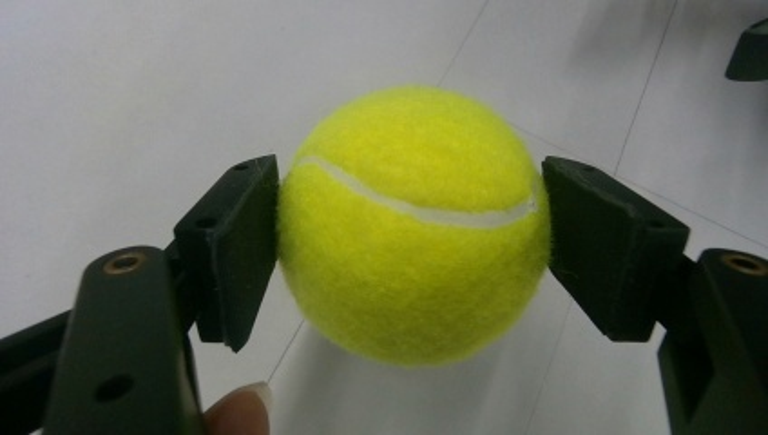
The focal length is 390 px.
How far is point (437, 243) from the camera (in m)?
0.065
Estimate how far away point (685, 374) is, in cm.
6.5
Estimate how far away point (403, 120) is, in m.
0.075
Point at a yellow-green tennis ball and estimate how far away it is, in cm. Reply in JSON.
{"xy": [413, 212], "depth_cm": 6.5}
